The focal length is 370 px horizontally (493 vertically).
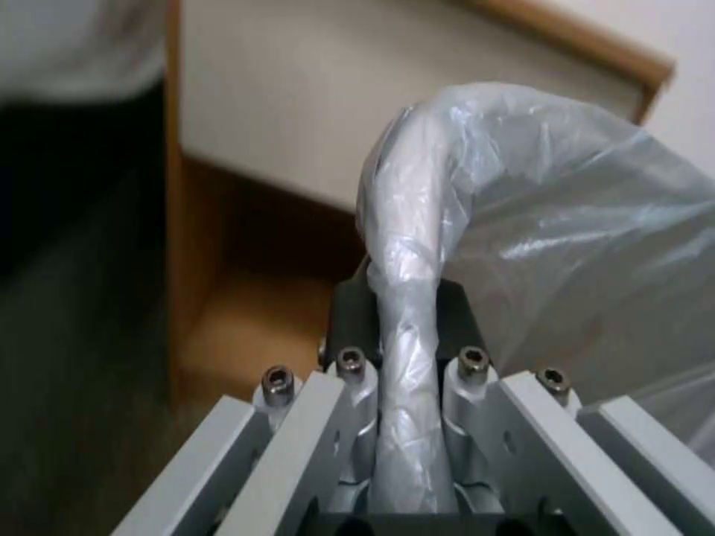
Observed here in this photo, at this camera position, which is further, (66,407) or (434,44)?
(66,407)

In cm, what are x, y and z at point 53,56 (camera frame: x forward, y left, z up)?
(23.2, 19.7, 10.3)

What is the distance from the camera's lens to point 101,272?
0.467 m

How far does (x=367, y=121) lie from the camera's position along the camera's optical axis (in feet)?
0.957

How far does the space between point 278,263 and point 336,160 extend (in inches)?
12.00

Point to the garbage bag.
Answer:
[406,313]

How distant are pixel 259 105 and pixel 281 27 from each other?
4.9cm

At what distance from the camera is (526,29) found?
0.834ft

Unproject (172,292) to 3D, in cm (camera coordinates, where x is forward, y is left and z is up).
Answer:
(39.2, 20.2, -2.0)

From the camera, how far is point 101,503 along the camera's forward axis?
37.9 centimetres

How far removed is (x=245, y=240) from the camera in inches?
23.57

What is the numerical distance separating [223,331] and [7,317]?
0.208 m

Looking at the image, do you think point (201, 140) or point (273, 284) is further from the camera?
point (273, 284)

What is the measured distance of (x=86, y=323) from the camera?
45.4 cm

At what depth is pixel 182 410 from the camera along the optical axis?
1.516 ft

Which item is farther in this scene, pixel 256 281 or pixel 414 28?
pixel 256 281

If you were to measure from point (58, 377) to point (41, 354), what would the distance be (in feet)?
0.152

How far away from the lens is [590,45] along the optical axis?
250mm
